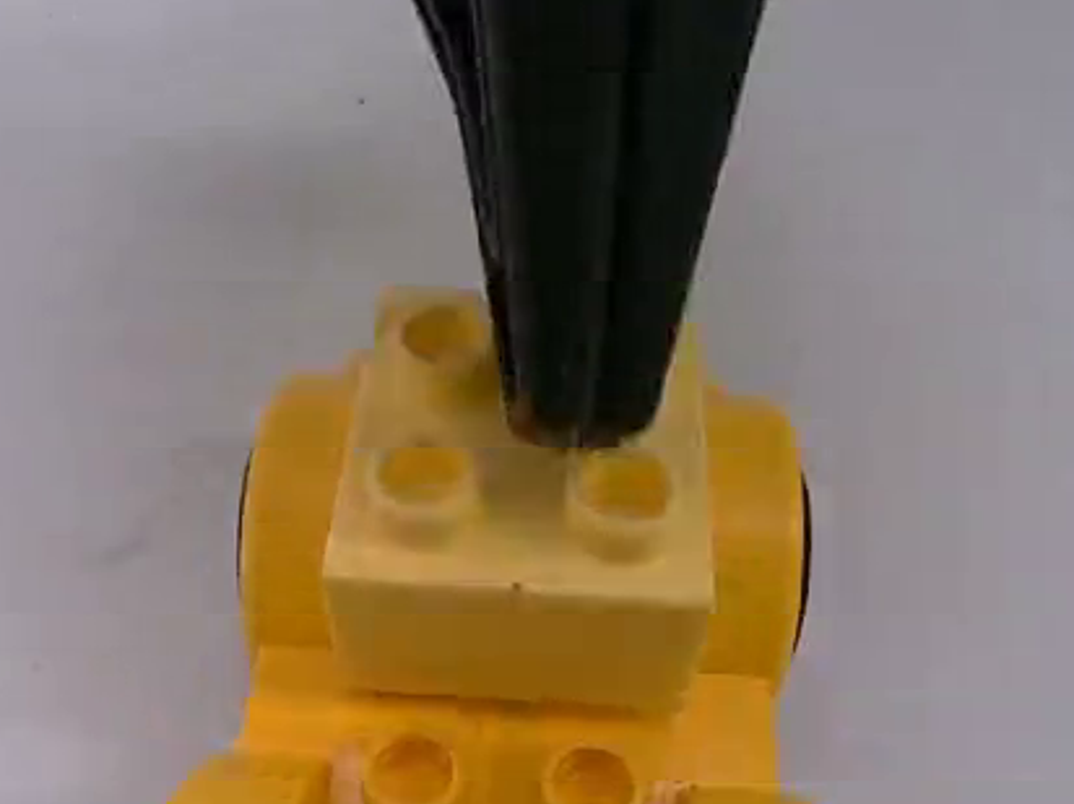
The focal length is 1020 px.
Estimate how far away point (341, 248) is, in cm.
17.2
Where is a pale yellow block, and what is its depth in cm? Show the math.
Position in the image: (516, 633)
Opposite edges: (338, 486), (713, 518)
Span in the image = √((713 − 338)² + (518 − 486)²) = 376 px
Real span ≈ 3.2 cm
Depth = focal length × real span ÷ span in the image = 1020 × 3.2 ÷ 376 = 8.7 cm
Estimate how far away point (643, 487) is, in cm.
8.9
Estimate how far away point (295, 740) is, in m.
0.096
